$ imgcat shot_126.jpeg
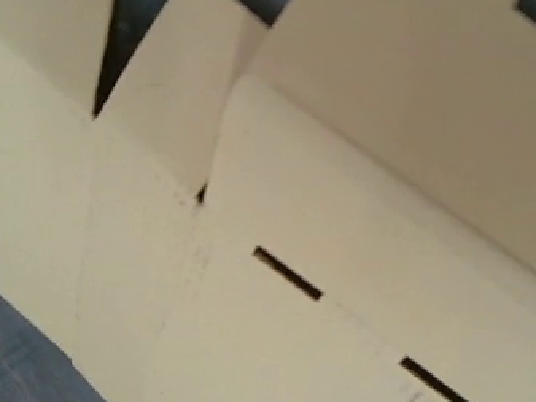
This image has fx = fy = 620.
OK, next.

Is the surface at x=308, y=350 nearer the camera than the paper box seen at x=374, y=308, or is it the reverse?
the paper box seen at x=374, y=308

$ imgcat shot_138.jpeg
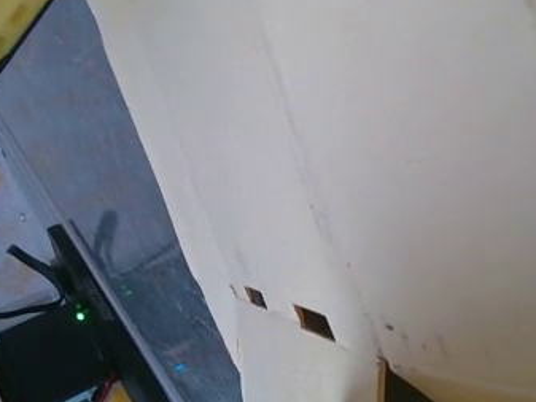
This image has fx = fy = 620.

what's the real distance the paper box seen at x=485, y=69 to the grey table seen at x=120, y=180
8.8 inches

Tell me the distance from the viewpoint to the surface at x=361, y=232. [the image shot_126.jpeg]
5.1 inches

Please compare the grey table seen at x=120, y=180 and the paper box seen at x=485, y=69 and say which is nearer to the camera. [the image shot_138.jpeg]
the paper box

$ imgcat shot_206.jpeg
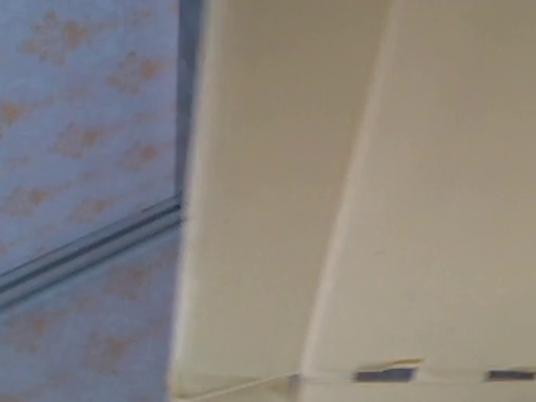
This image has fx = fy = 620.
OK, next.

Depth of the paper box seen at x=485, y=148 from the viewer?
5.7 inches

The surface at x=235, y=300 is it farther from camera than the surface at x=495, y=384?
no

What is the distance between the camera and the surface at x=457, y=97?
5.3 inches

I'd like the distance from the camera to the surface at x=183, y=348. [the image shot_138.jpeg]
11.3 inches

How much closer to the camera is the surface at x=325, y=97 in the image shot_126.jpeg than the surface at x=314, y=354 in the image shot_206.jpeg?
2.3 inches

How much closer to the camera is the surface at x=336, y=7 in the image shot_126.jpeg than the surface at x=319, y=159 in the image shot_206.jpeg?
0.9 inches

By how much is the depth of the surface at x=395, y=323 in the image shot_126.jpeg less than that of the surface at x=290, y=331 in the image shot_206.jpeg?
1.2 inches

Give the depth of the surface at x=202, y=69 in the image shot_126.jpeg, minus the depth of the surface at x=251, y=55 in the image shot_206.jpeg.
1.3 inches

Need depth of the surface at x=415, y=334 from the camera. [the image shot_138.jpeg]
3.4 inches

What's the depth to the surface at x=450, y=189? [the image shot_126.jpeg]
4.4 inches

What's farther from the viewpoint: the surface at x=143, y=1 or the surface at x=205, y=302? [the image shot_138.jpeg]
the surface at x=205, y=302

